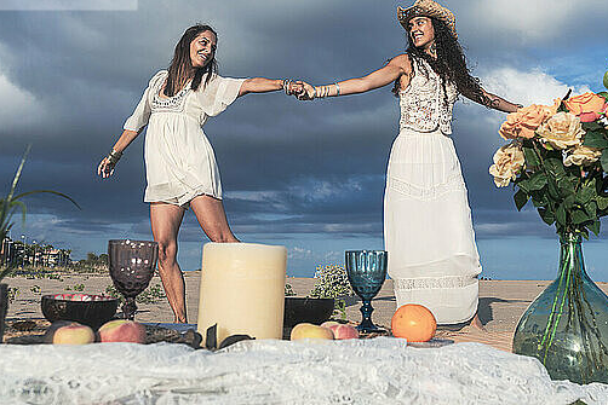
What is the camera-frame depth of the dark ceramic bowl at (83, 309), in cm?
174.6
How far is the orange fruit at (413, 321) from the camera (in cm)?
177.7
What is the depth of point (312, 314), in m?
2.00
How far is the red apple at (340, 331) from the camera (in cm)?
168.7
